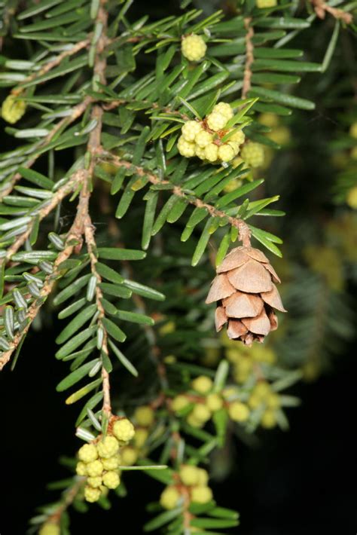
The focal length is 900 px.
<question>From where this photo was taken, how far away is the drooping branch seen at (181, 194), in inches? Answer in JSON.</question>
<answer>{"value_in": 7.2}</answer>
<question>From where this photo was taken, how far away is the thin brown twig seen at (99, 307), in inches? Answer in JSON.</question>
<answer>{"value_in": 7.1}</answer>
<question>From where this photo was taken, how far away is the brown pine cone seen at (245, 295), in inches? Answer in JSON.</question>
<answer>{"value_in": 6.6}</answer>
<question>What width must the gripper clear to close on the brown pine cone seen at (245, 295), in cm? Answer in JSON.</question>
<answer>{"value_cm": 1.8}</answer>
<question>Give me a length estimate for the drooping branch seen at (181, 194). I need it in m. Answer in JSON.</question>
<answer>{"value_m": 0.034}</answer>
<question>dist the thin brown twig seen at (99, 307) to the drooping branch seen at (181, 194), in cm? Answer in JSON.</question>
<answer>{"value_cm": 2.8}</answer>
